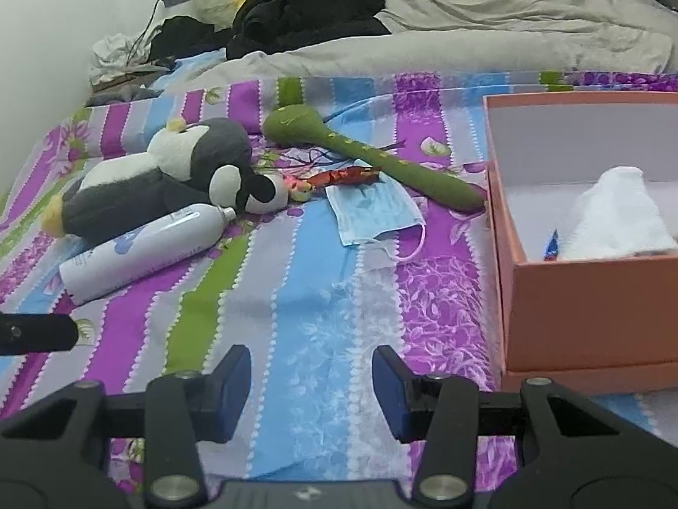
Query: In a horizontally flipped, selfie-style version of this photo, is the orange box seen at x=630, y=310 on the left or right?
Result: Left
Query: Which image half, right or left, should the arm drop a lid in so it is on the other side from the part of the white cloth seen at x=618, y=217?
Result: Left
